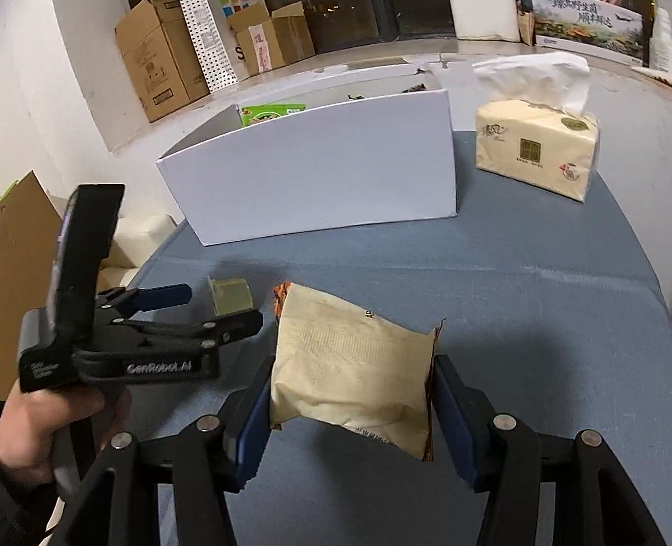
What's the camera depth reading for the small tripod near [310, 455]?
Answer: I don't see a small tripod.
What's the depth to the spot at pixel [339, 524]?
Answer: 0.122 m
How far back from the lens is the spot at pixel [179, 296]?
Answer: 0.258 m
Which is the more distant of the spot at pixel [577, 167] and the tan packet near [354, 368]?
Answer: The spot at pixel [577, 167]
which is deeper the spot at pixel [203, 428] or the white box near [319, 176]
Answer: The white box near [319, 176]
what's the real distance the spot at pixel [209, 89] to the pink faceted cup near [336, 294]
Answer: This photo doesn't show any pink faceted cup.
